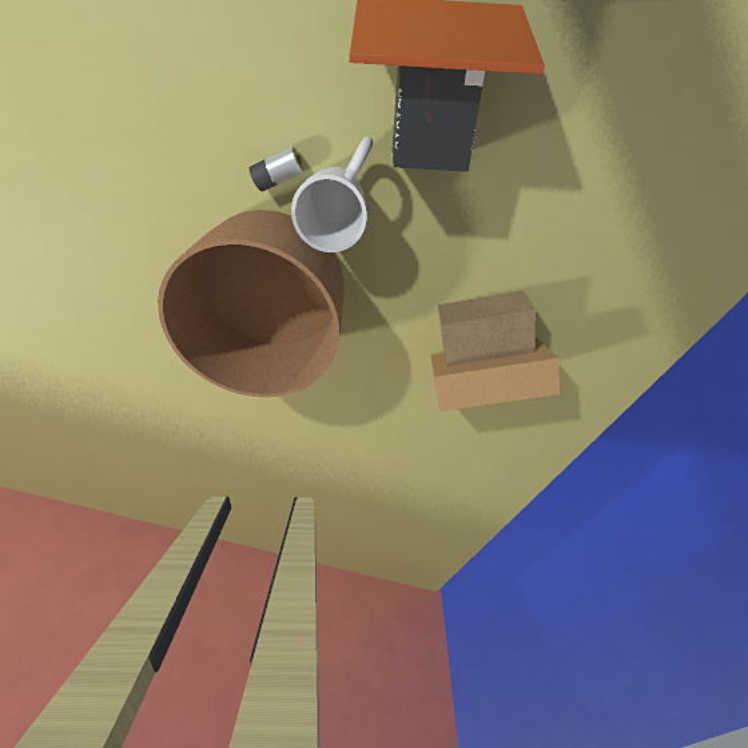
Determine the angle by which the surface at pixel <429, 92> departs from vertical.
90°
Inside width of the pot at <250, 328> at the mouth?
173mm
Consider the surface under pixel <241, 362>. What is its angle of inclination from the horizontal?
88°
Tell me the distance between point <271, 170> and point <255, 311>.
175mm
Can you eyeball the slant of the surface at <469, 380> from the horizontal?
16°
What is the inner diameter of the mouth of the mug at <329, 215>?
63mm
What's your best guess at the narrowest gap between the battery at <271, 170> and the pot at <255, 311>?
22mm
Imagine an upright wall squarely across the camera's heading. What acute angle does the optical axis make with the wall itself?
36°
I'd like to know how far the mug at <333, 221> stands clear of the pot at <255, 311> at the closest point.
6mm
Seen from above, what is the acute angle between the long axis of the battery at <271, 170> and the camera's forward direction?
66°
